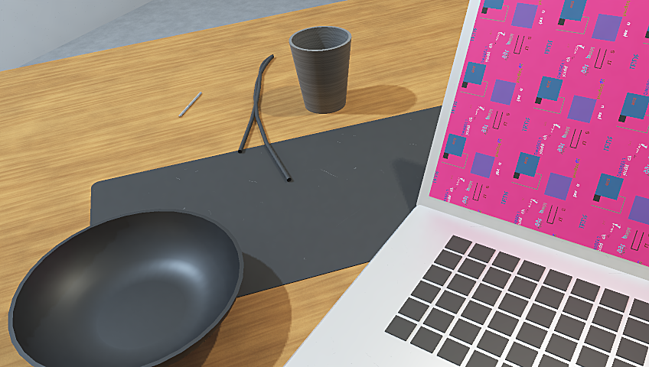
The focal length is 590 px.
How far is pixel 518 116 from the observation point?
0.456 meters

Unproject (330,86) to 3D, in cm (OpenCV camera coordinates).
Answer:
(0.6, -10.5, 64.0)

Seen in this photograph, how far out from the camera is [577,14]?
43.1cm

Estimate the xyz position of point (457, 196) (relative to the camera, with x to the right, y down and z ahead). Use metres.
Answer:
(0.109, 0.011, 0.485)

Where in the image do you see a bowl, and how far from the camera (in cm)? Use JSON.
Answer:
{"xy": [128, 292], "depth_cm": 45.4}

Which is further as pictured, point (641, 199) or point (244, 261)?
point (244, 261)

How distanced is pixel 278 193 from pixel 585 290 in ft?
0.891

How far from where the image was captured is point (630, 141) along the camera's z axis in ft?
1.370

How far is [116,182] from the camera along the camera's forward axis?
0.583m

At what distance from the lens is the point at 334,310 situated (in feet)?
1.362

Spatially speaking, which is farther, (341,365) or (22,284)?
(22,284)

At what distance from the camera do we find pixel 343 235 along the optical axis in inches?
19.53

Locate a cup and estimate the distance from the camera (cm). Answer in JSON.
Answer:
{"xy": [322, 66], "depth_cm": 62.2}

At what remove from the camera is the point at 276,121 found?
658mm

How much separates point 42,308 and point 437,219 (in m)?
0.309

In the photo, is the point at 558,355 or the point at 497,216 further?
the point at 497,216

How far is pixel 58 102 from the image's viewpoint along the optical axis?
734 mm

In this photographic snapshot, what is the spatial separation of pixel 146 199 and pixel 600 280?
0.394 meters

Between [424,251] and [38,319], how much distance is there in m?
0.286
